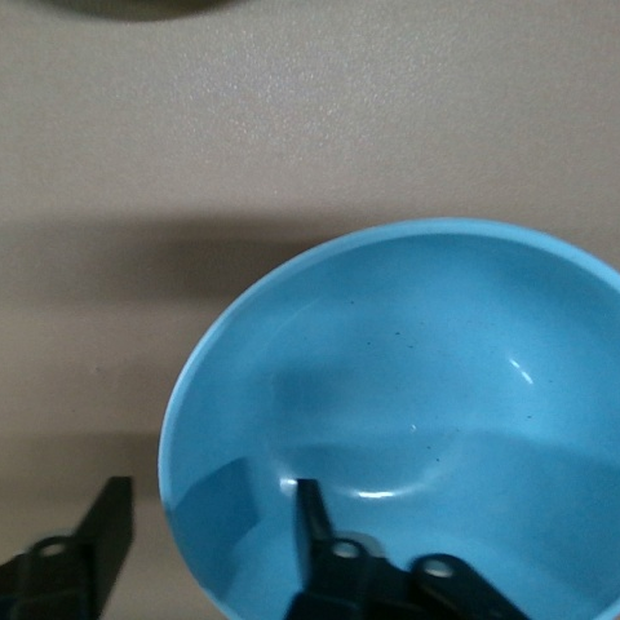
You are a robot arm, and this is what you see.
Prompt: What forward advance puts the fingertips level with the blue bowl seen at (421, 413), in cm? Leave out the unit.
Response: 0.9

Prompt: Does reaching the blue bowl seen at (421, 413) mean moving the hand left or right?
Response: right

